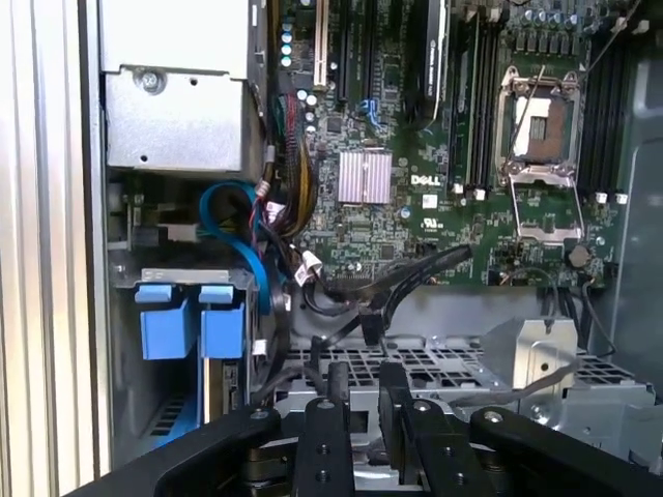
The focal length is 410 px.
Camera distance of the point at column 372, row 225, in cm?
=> About 35.5 centimetres
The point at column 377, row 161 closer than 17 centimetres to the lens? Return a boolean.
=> False
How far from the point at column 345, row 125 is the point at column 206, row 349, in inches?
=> About 8.5 inches
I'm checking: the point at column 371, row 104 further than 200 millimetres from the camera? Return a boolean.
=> True
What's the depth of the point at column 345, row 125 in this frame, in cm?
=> About 34.2 centimetres
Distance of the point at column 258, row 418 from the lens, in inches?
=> About 4.2 inches
